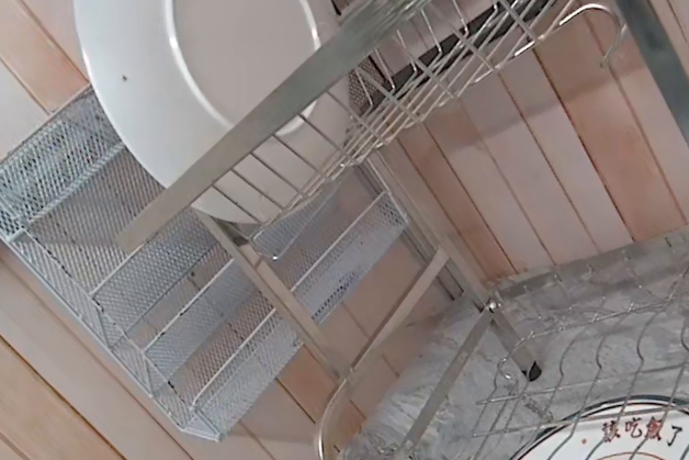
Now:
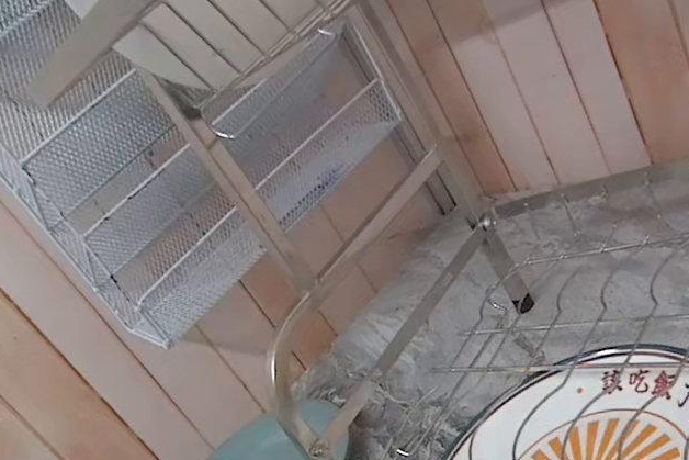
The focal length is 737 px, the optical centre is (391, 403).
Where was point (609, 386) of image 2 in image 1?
[609, 435]
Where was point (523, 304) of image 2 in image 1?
[532, 373]
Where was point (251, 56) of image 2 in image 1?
[291, 195]
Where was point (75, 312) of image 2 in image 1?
[133, 418]
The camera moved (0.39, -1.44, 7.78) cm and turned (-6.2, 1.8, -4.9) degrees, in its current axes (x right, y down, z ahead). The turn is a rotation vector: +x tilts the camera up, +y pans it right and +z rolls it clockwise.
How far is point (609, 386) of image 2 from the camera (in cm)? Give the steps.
Match in image 1: (609, 435)
Lens distortion: small
With the camera's turn undone = (609, 435) rotated by (6.2, -1.8, 4.9) degrees = (584, 373)
Parallax in x = 584 - 609 = -25 px
Pixels from centre = 584 - 391 = 193 px
Depth = (focal length * move right - pixels from centre * move ahead) / parallax = (737 * 0.39 - 193 * 7.78) / (-25) = (287.43 - 1501.54) / (-25) = -1214.11 / (-25) = 48.6 cm
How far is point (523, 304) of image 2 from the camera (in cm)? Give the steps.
Match in image 1: (532, 373)
Lens distortion: small, but non-square pixels can throw off triangulation
Depth by eye: about 63.1 cm
